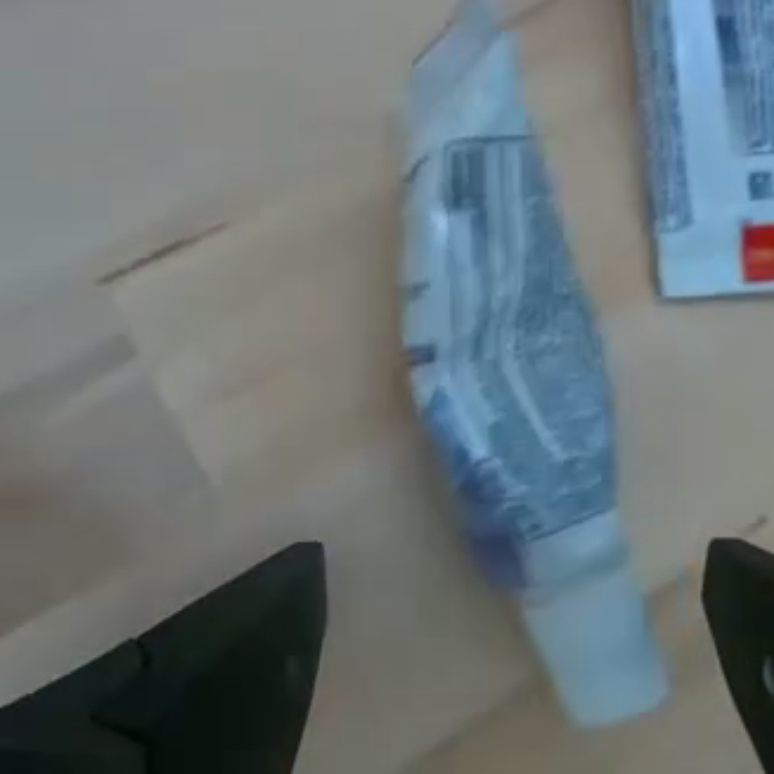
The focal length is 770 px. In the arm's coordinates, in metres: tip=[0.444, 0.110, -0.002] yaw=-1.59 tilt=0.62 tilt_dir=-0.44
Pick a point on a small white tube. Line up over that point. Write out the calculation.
Small white tube: at (502, 431)
Where the gripper would land: (525, 560)
Offset right in the image ~ -0.006 m
Offset up in the image ~ 0.017 m
Image right, in the arm's axes = (cos(yaw), sin(yaw)) = (cos(-1.59), sin(-1.59)) = (-0.019, -1.000)
Image up, in the arm's axes = (-sin(yaw), cos(yaw)) = (1.000, -0.019)
Move = offset right * image right + offset up * image up = -0.006 * (-0.019, -1.000) + 0.017 * (1.000, -0.019) = (0.017, 0.006) m
Goal = tip + move = (0.444, 0.110) + (0.017, 0.006) = (0.461, 0.116) m
Distance to move = sqrt(0.017**2 + 0.006**2) = 0.018 m
Lined up to begin with (within 0.02 m)? 0.018 < 0.02, so yes
